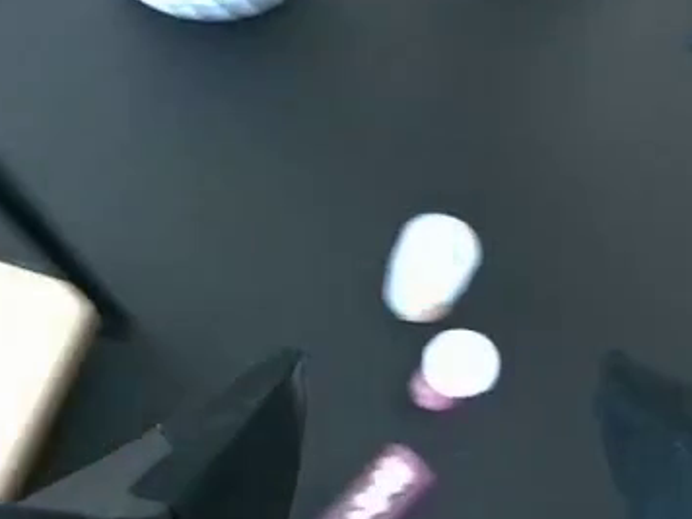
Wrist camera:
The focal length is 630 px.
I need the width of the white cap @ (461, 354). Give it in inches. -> 1.2 in.
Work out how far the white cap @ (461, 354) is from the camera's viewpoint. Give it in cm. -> 25.2 cm.
